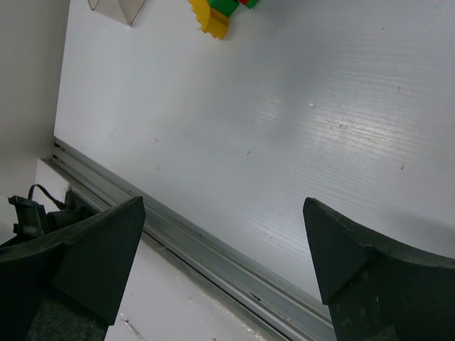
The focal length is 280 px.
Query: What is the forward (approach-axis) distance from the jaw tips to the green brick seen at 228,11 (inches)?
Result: 10.1
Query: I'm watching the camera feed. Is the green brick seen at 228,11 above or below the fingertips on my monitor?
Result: above
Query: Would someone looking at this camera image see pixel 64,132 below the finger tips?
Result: no
